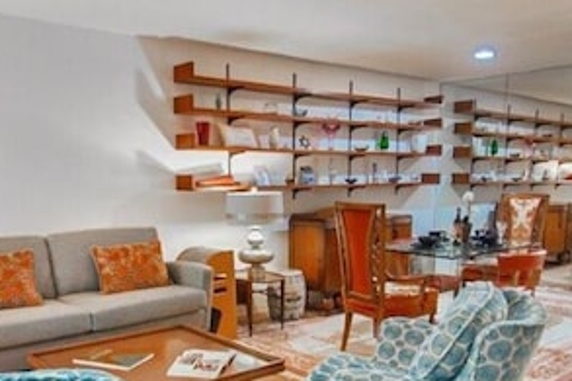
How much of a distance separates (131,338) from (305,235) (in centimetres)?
259

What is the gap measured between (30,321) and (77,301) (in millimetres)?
483

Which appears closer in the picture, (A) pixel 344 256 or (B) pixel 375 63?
(A) pixel 344 256

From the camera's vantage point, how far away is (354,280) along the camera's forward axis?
13.3 feet

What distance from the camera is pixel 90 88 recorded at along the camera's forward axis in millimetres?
4435

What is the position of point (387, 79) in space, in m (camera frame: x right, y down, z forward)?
(1.14, -1.23, 6.52)

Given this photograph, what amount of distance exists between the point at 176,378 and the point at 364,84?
448 centimetres

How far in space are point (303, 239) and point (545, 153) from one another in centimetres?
361

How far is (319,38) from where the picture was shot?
4.68 metres

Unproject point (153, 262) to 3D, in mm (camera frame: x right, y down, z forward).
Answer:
(-1012, 561, 4109)

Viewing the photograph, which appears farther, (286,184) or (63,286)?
(286,184)

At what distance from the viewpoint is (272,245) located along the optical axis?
18.1ft

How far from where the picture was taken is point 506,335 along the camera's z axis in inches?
80.1

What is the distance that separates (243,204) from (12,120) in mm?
1850

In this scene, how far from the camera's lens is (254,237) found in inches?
189

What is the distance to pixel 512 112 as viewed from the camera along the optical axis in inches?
279

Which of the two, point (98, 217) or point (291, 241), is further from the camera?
point (291, 241)

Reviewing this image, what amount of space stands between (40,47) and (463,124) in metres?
4.92

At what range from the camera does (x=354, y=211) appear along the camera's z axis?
12.9 feet

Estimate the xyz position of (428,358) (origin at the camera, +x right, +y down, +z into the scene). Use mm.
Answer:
(582, 697, 2222)

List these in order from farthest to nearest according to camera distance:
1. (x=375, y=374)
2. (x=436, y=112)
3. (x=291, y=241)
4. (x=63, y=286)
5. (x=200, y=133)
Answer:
(x=436, y=112), (x=291, y=241), (x=200, y=133), (x=63, y=286), (x=375, y=374)

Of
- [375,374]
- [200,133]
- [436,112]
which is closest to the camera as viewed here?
[375,374]

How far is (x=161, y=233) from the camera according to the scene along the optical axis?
4.82m
